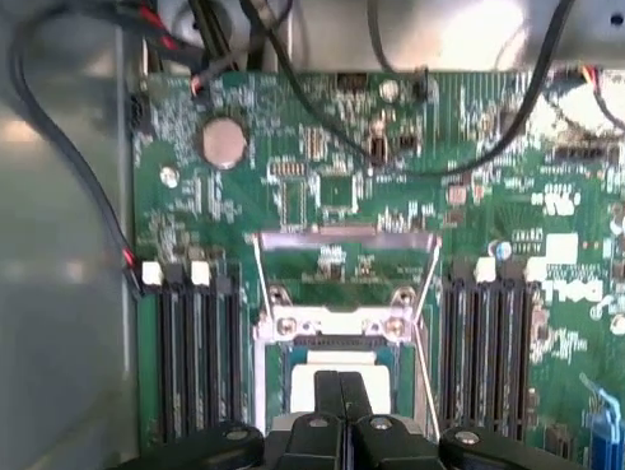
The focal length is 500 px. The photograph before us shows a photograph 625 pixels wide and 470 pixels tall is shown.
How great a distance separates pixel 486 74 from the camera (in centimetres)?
21.5

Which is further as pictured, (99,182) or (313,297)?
(313,297)

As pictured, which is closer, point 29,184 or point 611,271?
point 29,184

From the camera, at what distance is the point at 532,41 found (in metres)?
0.226

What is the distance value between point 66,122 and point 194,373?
0.387ft

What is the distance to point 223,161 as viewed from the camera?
8.45 inches

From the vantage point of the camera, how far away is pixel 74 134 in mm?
173

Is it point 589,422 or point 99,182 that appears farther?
point 589,422

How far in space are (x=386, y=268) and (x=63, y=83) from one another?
143mm

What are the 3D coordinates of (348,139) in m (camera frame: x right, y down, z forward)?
(0.014, -0.037, 0.194)

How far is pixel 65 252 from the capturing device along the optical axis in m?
0.167

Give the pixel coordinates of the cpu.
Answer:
(322,392)

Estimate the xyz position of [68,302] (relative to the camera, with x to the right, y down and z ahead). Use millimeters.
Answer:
(-84, 23, 169)

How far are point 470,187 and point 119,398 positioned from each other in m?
0.176

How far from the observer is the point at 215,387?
8.73 inches

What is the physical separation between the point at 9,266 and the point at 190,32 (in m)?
0.142

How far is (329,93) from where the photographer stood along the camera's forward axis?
8.55 inches

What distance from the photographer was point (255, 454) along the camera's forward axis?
99mm
